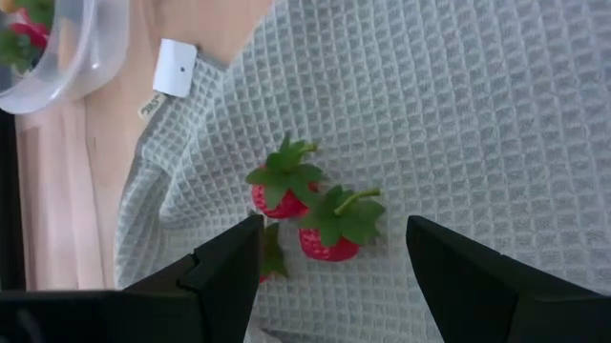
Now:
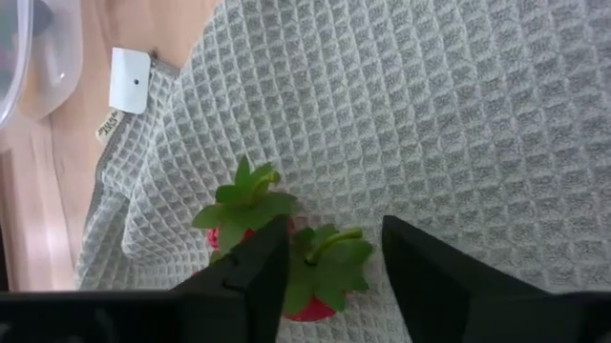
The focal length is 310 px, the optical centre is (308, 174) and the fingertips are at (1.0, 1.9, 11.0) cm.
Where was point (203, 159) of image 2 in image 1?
[245, 136]
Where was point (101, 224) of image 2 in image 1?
[140, 191]
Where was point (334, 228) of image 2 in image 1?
[354, 192]
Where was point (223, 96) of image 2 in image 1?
[268, 85]
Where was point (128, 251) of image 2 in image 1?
[167, 214]
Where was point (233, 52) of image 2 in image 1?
[279, 50]
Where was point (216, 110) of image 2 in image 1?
[260, 96]
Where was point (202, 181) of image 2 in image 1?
[241, 154]
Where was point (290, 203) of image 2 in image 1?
[316, 174]
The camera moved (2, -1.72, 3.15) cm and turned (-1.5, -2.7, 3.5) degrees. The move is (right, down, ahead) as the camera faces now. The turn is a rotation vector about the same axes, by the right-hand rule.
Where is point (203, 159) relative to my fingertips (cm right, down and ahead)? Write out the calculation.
Match in image 1: (245, 136)
Lens distortion: small
Corrected for the turn = (245, 136) rotated by (1.5, 2.7, -3.5) degrees = (257, 132)
Shift in x = 257 - 203 = 54 px
Pixels from centre = 257 - 308 = -51 px
Depth = (focal length * move right - pixels from centre * move ahead) / shift = (310 * 2 - (-51) * 3.15) / 54 = (620 - (-160.65)) / 54 = 780.65 / 54 = 14.5 cm
Right of the camera = (x - centre x) * depth / focal length = (203 - 308) * 14.5 / 310 = -4.9 cm
Down from the camera = (y - centre y) * depth / focal length = (159 - 174) * 14.5 / 310 = -0.7 cm
From the fingertips = (right, down, depth) - fingertips = (-4.9, -0.7, 14.5) - (1.0, 1.9, 11.0) = (-5.9, -2.6, 3.5) cm
Between the fingers? no
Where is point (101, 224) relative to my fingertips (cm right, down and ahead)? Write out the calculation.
Match in image 1: (140, 191)
Lens distortion: small
Corrected for the turn = (140, 191) rotated by (1.5, 2.7, -3.5) degrees = (160, 192)
Shift in x = 160 - 101 = 59 px
Pixels from centre = 160 - 308 = -148 px
Depth = (focal length * move right - pixels from centre * move ahead) / shift = (310 * 2 - (-148) * 3.15) / 59 = (620 - (-466.2)) / 59 = 1086.2 / 59 = 18.4 cm
Right of the camera = (x - centre x) * depth / focal length = (101 - 308) * 18.4 / 310 = -12.3 cm
Down from the camera = (y - centre y) * depth / focal length = (224 - 174) * 18.4 / 310 = 3.0 cm
From the fingertips = (right, down, depth) - fingertips = (-12.3, 3.0, 18.4) - (1.0, 1.9, 11.0) = (-13.3, 1.1, 7.4) cm
Between the fingers? no
